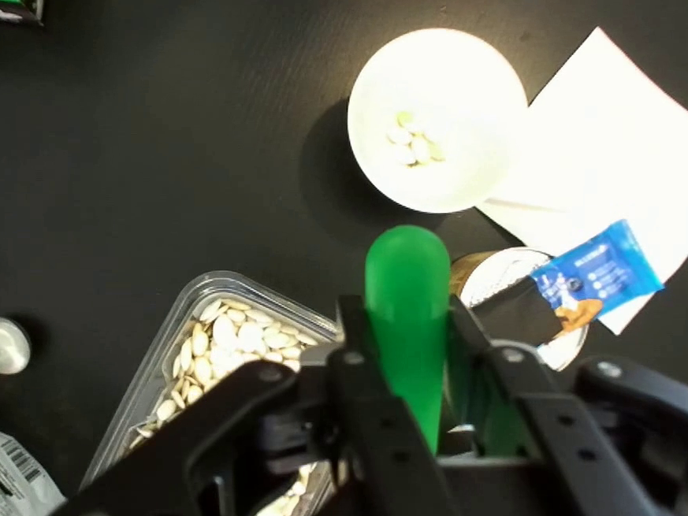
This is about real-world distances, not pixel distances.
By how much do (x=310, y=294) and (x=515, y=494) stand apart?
0.332 meters

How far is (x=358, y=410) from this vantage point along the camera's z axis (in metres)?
0.101

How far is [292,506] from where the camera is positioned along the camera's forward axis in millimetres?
378

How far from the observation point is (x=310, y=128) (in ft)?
1.378

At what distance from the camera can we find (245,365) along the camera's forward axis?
0.401 ft

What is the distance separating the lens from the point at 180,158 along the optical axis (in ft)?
1.334

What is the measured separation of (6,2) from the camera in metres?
0.353

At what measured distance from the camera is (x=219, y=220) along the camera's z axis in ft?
1.346

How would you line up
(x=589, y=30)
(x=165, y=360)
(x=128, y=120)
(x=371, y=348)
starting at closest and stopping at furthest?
(x=371, y=348)
(x=165, y=360)
(x=128, y=120)
(x=589, y=30)

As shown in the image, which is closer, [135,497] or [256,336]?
[135,497]

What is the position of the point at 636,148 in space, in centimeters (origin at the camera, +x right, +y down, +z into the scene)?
(21.8, -8.2, 45.4)

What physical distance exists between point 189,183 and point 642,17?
360 mm

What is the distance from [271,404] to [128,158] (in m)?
0.338

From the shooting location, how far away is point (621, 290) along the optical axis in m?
0.371

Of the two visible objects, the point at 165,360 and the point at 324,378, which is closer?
the point at 324,378

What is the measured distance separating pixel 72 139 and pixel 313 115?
172mm

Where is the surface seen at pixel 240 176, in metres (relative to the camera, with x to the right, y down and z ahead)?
(-0.075, -0.059, 0.413)

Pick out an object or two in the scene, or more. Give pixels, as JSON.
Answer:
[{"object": "clear container", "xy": [147, 365]}]
